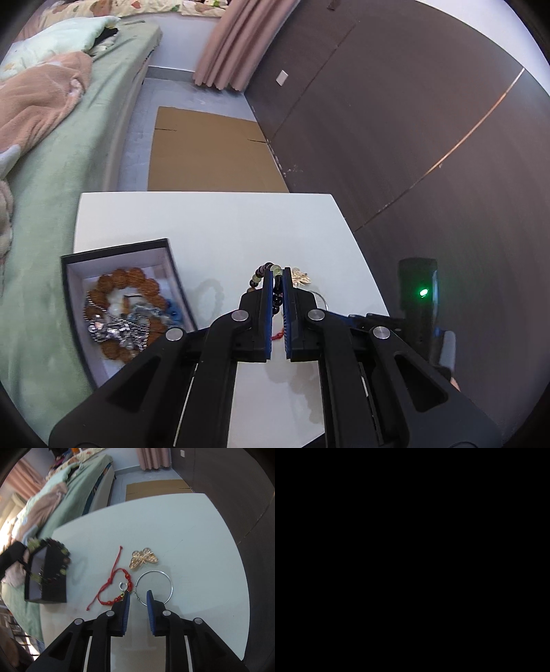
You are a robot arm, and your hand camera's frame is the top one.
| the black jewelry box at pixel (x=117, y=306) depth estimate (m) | 0.139 |
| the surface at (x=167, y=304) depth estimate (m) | 0.162 |
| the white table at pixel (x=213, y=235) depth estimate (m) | 0.258 |
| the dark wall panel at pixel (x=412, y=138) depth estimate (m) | 0.568 |
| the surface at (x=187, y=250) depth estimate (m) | 0.230 |
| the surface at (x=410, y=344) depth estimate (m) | 0.116 |
